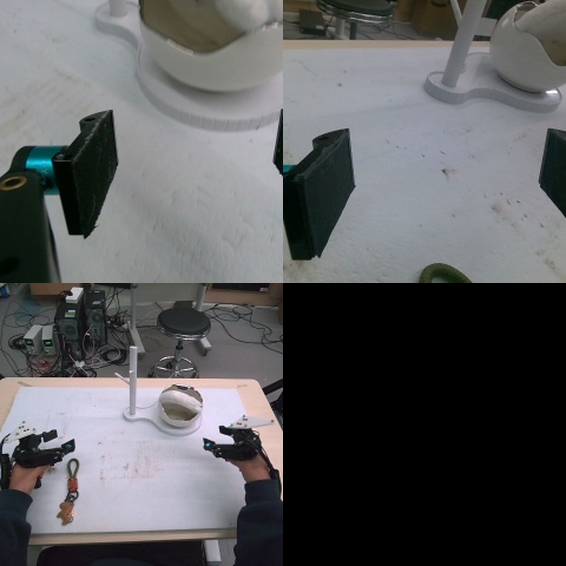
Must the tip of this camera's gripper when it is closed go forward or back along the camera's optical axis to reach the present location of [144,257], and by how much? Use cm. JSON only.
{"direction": "forward", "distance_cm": 5.1}

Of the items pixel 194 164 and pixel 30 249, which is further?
pixel 194 164

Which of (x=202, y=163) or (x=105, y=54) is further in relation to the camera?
(x=105, y=54)

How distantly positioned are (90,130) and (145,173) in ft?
0.355

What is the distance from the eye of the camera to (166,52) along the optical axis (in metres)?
0.185

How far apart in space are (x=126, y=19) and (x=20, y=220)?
0.294 metres

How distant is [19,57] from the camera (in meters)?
0.296

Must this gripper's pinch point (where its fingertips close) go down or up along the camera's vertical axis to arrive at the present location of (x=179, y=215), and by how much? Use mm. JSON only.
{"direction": "down", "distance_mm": 44}

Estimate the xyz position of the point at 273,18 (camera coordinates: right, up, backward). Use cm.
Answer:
(7.9, 7.4, -14.4)

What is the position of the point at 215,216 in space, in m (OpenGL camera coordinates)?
(0.051, -0.052, -0.171)

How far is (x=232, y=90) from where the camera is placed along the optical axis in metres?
0.199

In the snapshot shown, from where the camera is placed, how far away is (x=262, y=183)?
18.1cm

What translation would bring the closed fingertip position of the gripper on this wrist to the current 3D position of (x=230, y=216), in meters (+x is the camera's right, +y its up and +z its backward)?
(0.037, -0.045, -0.059)

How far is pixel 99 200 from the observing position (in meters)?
0.093

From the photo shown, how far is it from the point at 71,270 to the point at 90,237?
0.83 inches

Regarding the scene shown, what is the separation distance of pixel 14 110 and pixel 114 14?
0.161 m

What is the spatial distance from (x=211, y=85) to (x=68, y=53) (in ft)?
0.570

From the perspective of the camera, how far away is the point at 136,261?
0.160 meters

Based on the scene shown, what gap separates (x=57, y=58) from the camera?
0.290m

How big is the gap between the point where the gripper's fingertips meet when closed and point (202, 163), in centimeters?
9.0

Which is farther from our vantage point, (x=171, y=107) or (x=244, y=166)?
(x=171, y=107)

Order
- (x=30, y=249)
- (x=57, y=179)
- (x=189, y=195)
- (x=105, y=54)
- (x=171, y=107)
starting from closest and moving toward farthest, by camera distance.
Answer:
(x=30, y=249) → (x=57, y=179) → (x=189, y=195) → (x=171, y=107) → (x=105, y=54)

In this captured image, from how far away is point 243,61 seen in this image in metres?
0.164

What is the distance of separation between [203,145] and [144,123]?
0.055 m

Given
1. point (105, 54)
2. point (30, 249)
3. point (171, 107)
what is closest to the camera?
point (30, 249)

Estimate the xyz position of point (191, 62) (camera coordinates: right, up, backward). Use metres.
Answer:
(0.035, 0.055, -0.175)

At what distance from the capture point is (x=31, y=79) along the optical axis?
272 millimetres
